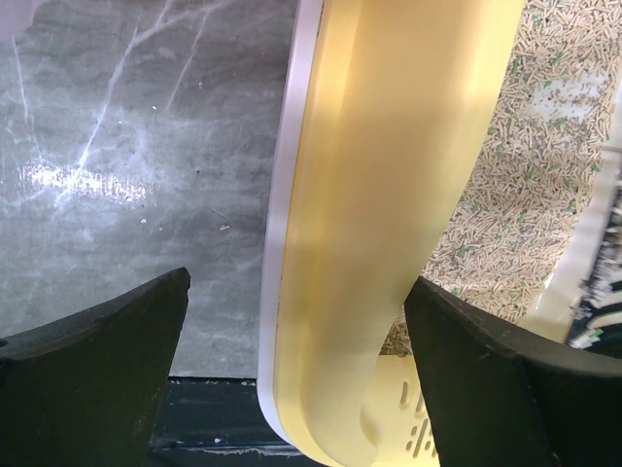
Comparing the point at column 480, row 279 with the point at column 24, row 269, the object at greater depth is the point at column 480, row 279.
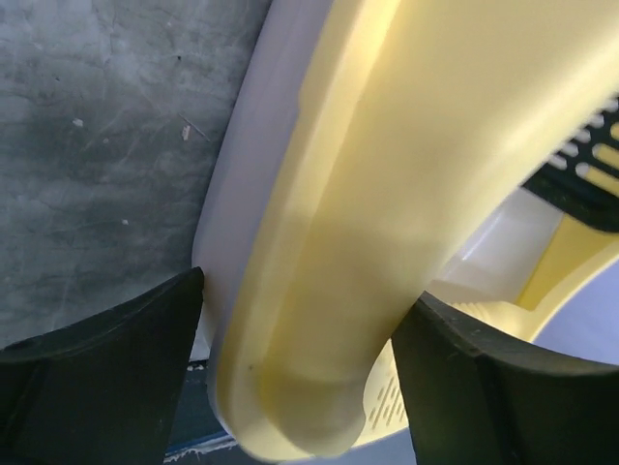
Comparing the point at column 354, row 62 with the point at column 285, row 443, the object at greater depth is the point at column 285, row 443.
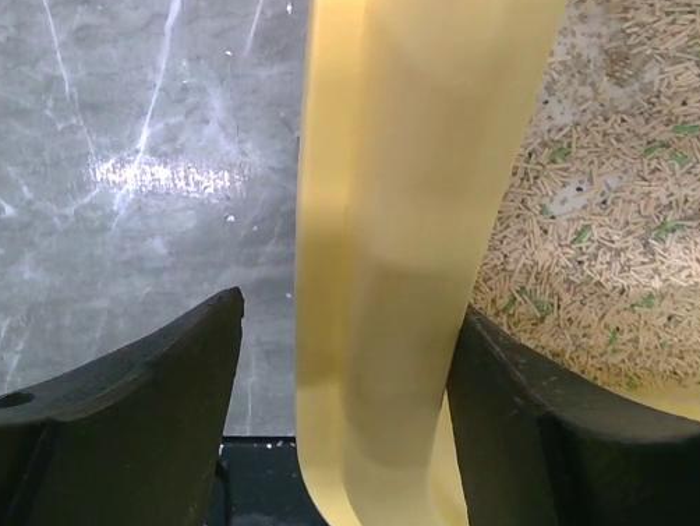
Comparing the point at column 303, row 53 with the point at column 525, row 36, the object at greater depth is the point at column 303, row 53.
